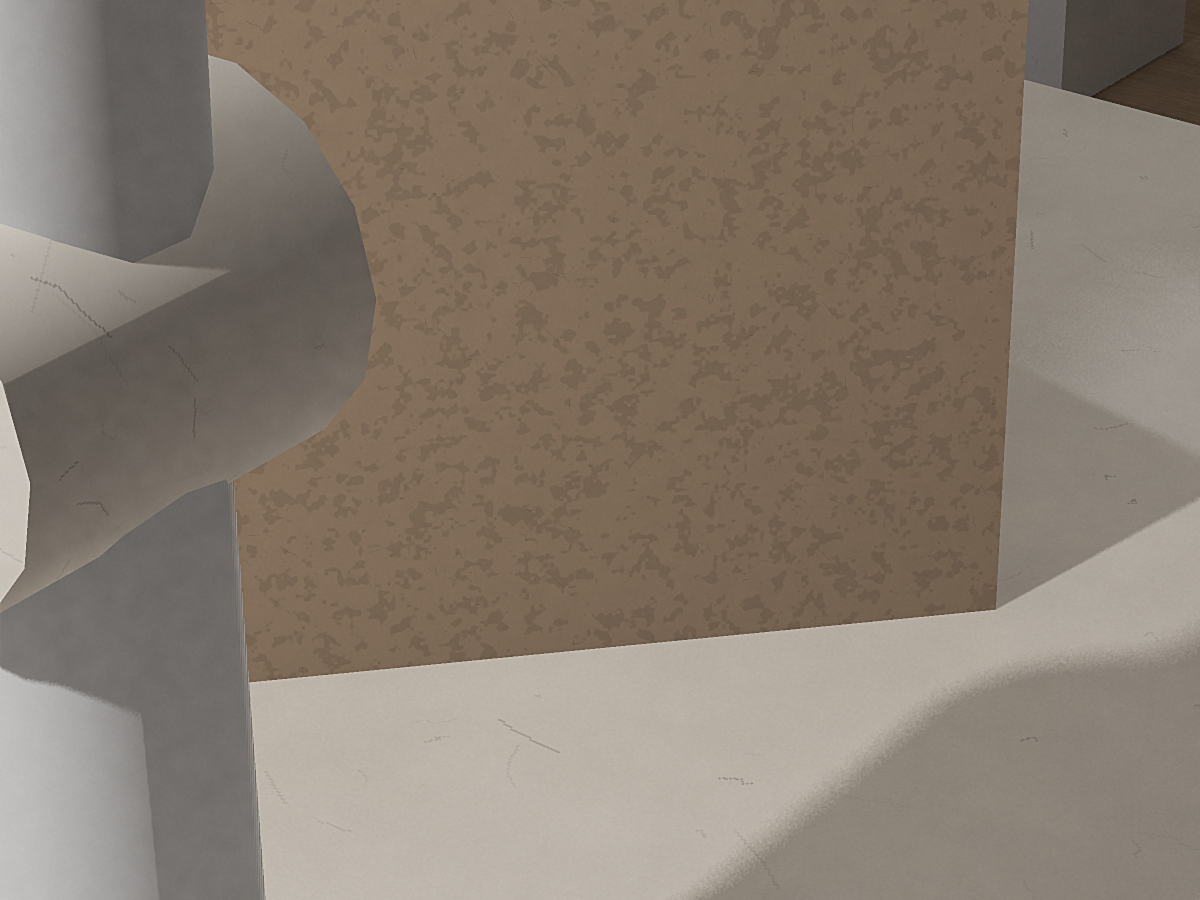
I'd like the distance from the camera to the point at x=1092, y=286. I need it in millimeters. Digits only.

943

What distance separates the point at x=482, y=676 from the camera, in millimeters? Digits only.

761

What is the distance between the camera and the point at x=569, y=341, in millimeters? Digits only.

732

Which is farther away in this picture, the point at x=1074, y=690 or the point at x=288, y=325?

point at x=1074, y=690

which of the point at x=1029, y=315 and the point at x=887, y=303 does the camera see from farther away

point at x=1029, y=315

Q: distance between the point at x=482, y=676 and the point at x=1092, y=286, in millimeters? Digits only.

269

